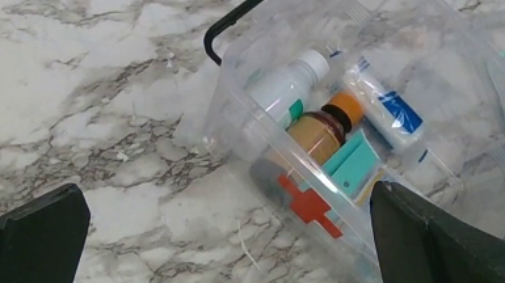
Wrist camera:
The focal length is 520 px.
Input: From the camera's view, which side of the black handle should I push, left or right, to slide it toward the orange cap @ (343,100)?
Output: left
Input: If the black handle slid into the orange cap @ (343,100), which way would the orange cap @ (343,100) get knocked from the camera's view, right or left?
Output: right
